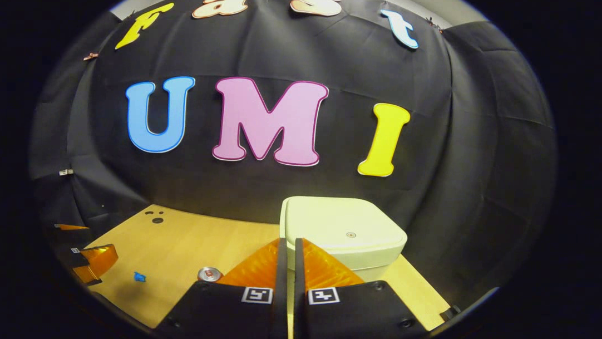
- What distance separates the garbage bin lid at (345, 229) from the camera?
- I'd say 26 centimeters.
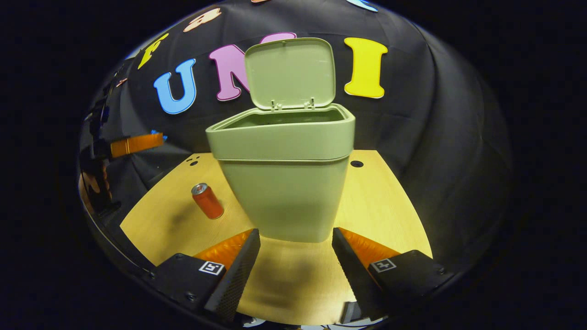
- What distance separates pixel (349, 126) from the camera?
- I'd say 15 centimeters.
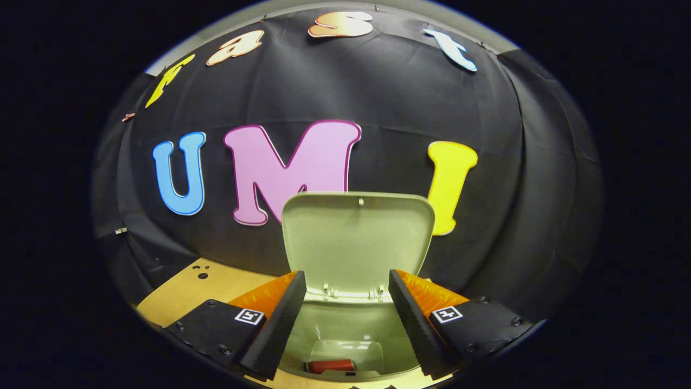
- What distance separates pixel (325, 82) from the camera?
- I'd say 32 centimeters.
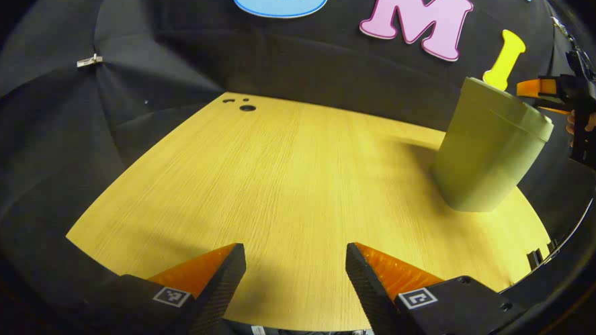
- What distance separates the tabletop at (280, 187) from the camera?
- I'd say 40 centimeters.
